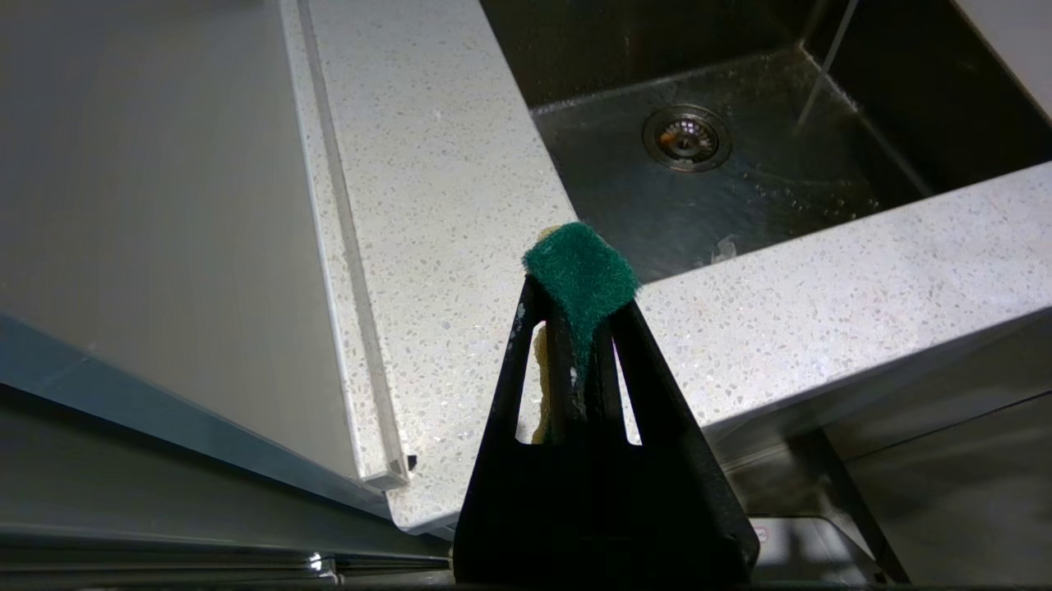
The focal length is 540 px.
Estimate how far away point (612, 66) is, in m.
0.711
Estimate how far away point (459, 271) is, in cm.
36.3
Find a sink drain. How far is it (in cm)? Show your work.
Position in the image: (685, 130)
Opposite edges: (643, 138), (730, 138)
Apparent span = 730 - 643 = 87 px
Real span ~ 11.6 cm
Depth = focal length * real span / apparent span = 540 * 11.6 / 87 = 72.0 cm
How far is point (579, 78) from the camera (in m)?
0.714
